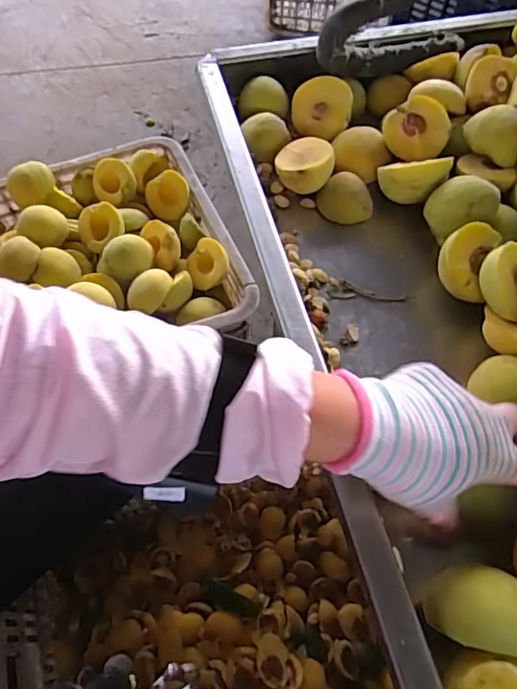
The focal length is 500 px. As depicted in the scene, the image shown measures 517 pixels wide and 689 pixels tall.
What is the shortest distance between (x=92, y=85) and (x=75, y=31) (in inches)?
11.59

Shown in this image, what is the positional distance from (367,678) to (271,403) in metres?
0.405

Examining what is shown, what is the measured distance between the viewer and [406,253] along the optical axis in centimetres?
49.3

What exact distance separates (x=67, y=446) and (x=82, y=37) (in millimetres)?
1541

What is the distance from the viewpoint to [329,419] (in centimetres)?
27.1

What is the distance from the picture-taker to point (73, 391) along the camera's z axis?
231 mm

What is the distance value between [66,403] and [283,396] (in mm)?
105

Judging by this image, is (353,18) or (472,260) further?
(353,18)

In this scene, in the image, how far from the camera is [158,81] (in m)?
1.288

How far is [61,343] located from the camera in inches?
9.06

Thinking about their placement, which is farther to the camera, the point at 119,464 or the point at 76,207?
the point at 76,207

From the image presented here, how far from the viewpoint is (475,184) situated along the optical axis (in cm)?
45.3

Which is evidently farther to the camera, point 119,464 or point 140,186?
point 140,186

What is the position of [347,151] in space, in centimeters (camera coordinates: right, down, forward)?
(9.0, -19.8, 52.0)

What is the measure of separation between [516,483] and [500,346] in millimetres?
130

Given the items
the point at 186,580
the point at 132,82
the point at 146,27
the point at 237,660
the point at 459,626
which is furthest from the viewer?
the point at 146,27

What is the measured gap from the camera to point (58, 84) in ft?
4.239

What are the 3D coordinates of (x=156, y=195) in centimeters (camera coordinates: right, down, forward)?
(-15.0, -21.7, 73.0)

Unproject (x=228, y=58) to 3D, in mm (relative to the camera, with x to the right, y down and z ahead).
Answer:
(-35, -320, 565)

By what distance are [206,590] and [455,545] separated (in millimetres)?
289

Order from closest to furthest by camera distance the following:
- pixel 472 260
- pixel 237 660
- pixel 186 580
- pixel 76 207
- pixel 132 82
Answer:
pixel 472 260 < pixel 237 660 < pixel 186 580 < pixel 76 207 < pixel 132 82

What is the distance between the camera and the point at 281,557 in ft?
1.843

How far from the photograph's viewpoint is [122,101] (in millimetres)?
1263
